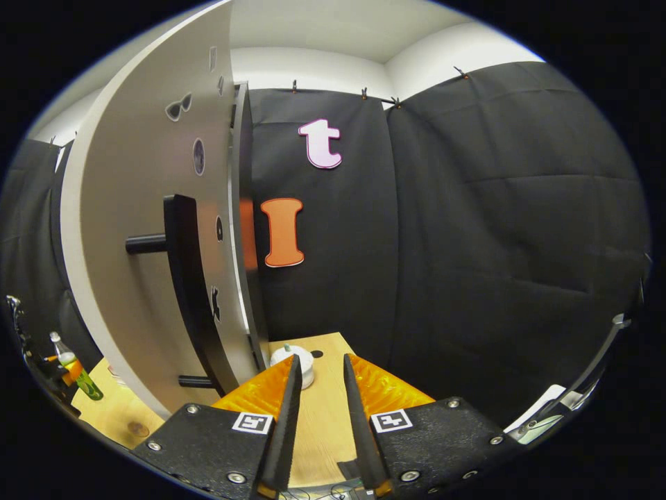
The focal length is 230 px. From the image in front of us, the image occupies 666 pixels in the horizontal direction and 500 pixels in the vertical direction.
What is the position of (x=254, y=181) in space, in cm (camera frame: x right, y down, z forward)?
(-29.5, -29.8, 77.7)

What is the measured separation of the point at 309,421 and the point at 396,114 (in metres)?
1.375

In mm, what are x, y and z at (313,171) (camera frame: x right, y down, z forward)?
(-74, -355, 834)

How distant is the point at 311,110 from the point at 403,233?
747 mm

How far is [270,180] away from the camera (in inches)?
31.22

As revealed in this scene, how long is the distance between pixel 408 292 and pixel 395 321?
0.655 feet

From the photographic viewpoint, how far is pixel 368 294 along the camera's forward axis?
3.148ft

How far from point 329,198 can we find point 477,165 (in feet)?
1.913

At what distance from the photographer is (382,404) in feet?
0.248

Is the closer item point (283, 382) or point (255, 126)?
point (283, 382)

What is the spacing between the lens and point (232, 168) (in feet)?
1.147

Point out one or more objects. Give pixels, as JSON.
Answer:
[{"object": "coaster", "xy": [137, 428]}]

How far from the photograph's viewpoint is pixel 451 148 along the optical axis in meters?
0.668

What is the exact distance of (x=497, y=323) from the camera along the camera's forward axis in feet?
1.875

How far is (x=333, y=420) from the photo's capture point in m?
0.432

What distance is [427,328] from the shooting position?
0.852m

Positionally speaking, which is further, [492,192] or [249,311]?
[492,192]
